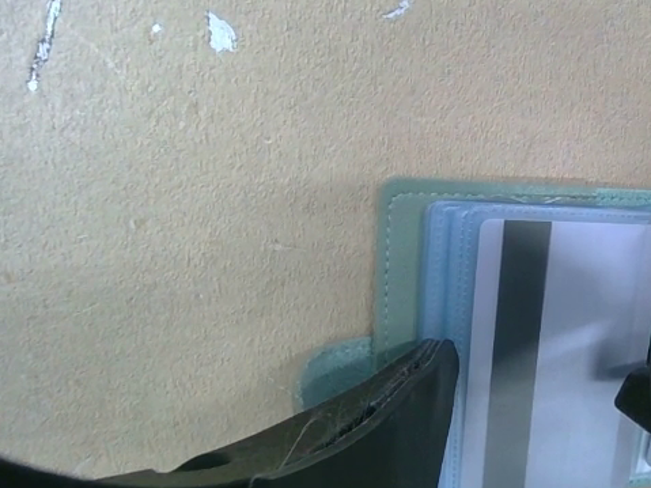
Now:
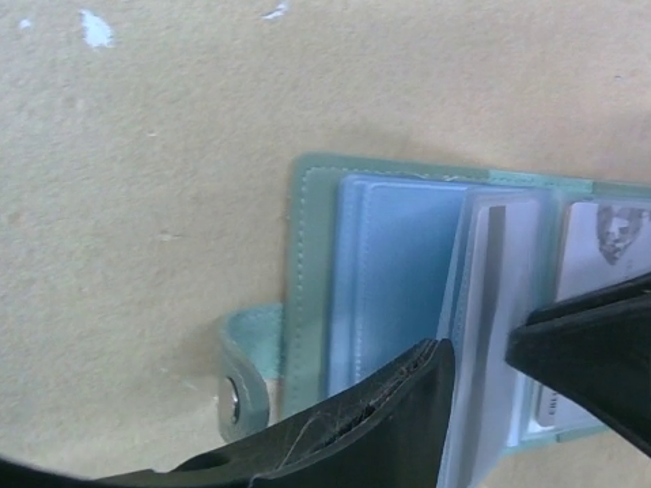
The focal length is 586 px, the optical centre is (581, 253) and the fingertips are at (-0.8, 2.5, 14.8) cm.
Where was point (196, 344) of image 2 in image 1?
[301, 355]
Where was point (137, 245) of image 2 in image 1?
[250, 254]
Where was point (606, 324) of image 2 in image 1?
out of view
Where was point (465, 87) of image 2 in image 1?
[598, 91]
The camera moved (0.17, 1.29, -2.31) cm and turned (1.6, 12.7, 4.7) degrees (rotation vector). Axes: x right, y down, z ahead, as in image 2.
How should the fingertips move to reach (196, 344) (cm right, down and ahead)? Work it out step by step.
Same point in image 1: (301, 355)
Lens distortion: small
Without the rotation = (301, 355) rotated by (-1.6, -12.7, -4.7) degrees = (129, 420)
Parallax in y = 420 − 344 = 76 px
Pixels from centre = 420 − 253 = 167 px
Depth = (focal length × move down − pixels from centre × move ahead) ÷ parallax = (586 × 1.29 − 167 × (-2.31)) ÷ 76 = (755.94 − (-385.77)) ÷ 76 = 1141.71 ÷ 76 = 15.0 cm
Right of the camera ≈ -10.0 cm
Down from the camera ≈ 2.4 cm
Offset = (right, down, depth) − fingertips = (-10.0, 2.4, 15.0) − (-0.8, 2.5, 14.8) = (-9.2, -0.1, 0.2) cm
If I closed now, would that point be between the fingertips? no
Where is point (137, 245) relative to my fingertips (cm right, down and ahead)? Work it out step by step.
Same point in image 1: (250, 254)
Lens distortion: small
Without the rotation = (250, 254) rotated by (-1.6, -12.7, -4.7) degrees = (52, 310)
Parallax in x = 52 − 137 = -85 px
Pixels from centre = 52 − 581 = -529 px
Depth = (focal length × move right − pixels from centre × move ahead) ÷ parallax = (586 × 0.17 − (-529) × (-2.31)) ÷ (-85) = (99.62 − 1221.99) ÷ (-85) = -1122.37 ÷ (-85) = 13.2 cm
Right of the camera = (x − centre x) × depth ÷ focal length = (137 − 581) × 13.2 ÷ 586 = -10.0 cm
Down from the camera = (y − centre y) × depth ÷ focal length = (245 − 253) × 13.2 ÷ 586 = -0.2 cm
Offset = (right, down, depth) − fingertips = (-10.0, -0.2, 13.2) − (-0.8, 2.5, 14.8) = (-9.2, -2.7, -1.6) cm
If I closed now, would that point be between the fingertips? no
